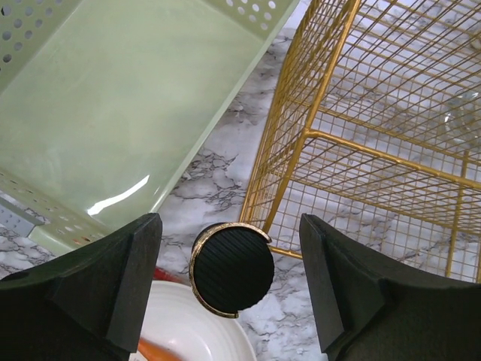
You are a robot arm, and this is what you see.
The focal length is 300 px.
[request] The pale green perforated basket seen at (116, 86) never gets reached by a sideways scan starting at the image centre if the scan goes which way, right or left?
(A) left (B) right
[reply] (B)
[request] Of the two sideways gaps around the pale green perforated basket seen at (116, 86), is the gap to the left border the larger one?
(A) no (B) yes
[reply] (A)
